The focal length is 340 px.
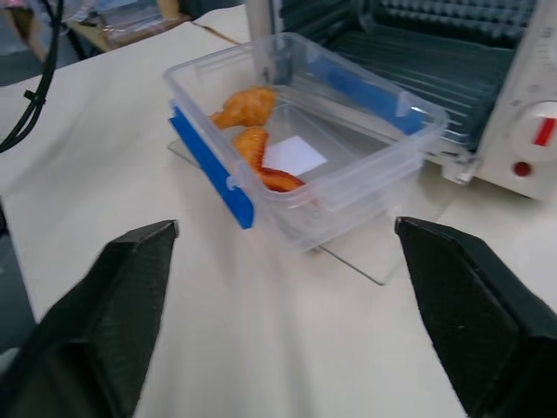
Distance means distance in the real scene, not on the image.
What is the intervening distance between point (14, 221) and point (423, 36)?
1.662 feet

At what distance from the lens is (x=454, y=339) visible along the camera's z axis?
71mm

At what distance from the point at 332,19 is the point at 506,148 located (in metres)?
0.28

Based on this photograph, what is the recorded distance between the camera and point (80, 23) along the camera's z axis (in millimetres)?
989

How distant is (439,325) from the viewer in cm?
7.7

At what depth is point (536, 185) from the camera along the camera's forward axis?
24.9cm

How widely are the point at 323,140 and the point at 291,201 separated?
0.17 meters

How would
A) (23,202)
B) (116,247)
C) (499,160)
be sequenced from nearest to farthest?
1. (116,247)
2. (499,160)
3. (23,202)

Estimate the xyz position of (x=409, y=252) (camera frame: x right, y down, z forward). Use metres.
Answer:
(0.038, 0.012, 0.095)

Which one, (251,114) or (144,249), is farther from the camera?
(251,114)

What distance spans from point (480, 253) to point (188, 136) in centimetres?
26.4

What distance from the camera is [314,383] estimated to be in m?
0.21

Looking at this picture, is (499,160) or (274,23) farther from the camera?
(274,23)

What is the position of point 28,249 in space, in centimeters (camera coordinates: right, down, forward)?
(-22.2, 3.8, 30.6)

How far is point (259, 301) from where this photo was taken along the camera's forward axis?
0.25 metres

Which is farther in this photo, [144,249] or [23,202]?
[23,202]

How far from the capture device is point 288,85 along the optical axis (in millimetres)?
384

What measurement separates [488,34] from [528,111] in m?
0.21

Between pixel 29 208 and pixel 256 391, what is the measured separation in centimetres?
29.7

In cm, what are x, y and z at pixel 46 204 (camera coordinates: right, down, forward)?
(-23.4, -0.4, 34.8)

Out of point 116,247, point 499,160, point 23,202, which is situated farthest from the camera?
point 23,202

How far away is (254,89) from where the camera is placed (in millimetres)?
328

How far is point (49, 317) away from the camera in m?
0.06
